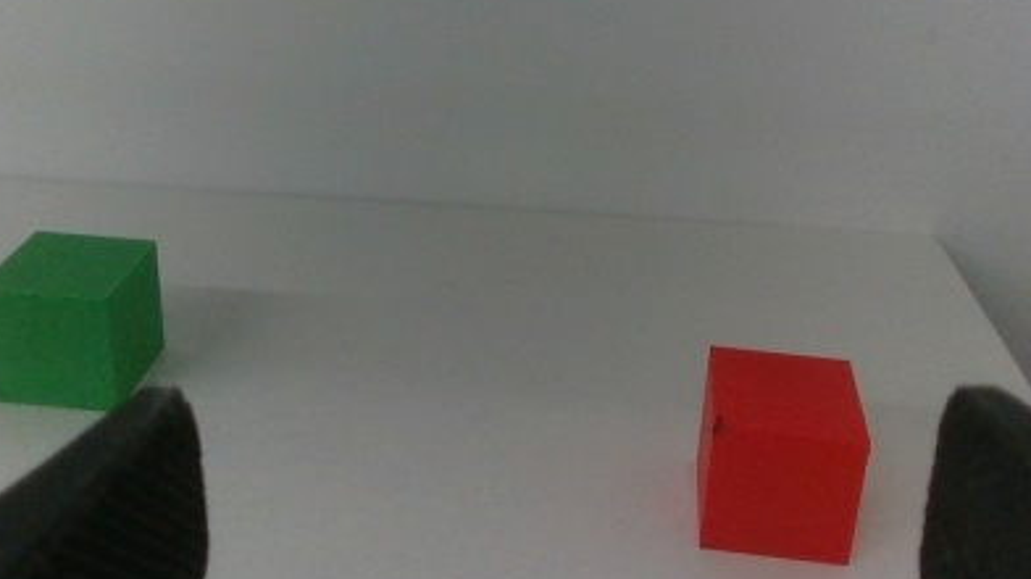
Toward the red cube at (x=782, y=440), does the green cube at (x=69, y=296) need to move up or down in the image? Down
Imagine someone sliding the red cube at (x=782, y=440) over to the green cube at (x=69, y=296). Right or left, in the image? Left
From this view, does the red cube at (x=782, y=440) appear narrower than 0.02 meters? No
